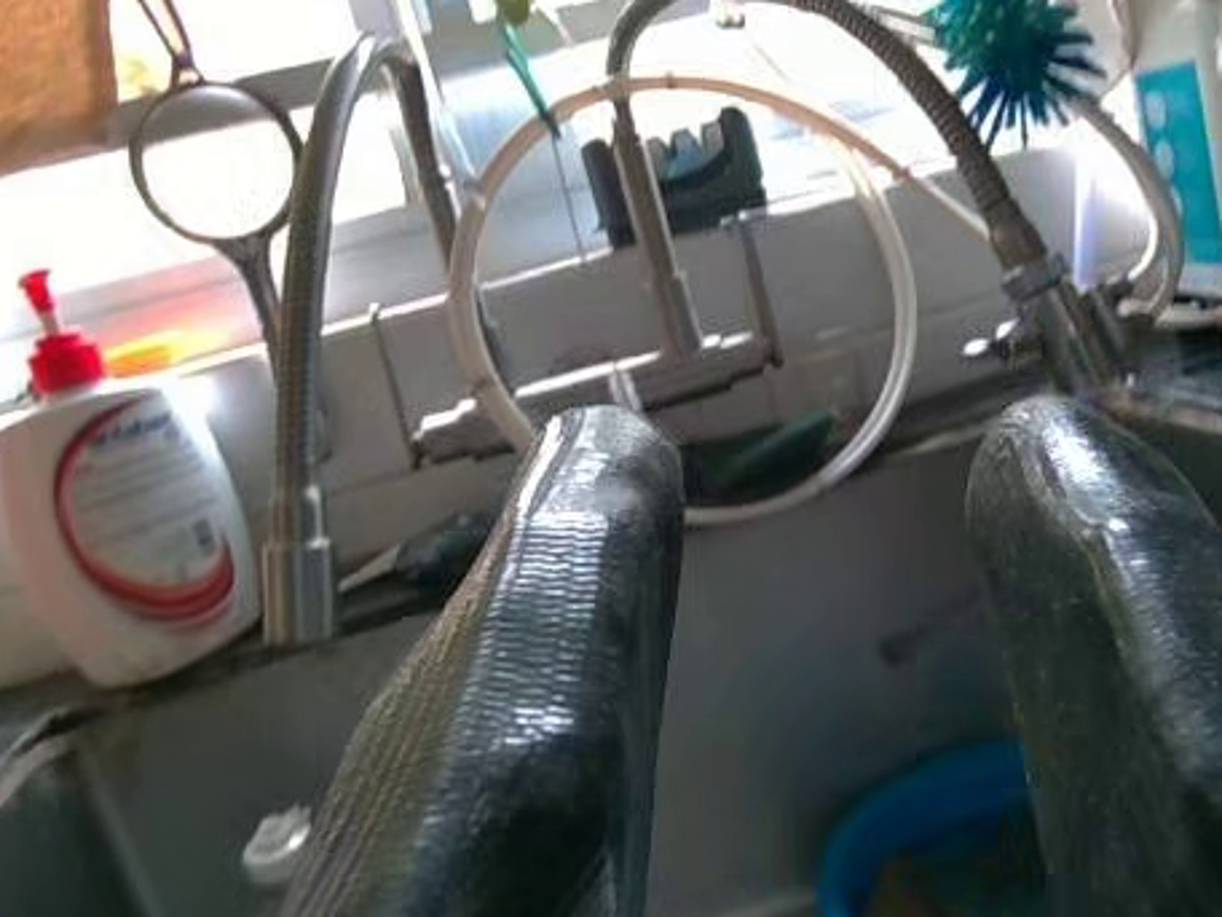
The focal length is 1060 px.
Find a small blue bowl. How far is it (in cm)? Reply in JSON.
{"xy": [974, 784], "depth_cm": 55.2}
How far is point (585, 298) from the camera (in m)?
0.569
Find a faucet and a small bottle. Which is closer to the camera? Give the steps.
Faucet: pixel (296, 551), depth ≈ 34.9 cm
Small bottle: pixel (129, 537), depth ≈ 47.8 cm
Depths: 34.9 < 47.8
Closer: faucet
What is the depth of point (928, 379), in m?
0.593
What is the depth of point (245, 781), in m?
0.495
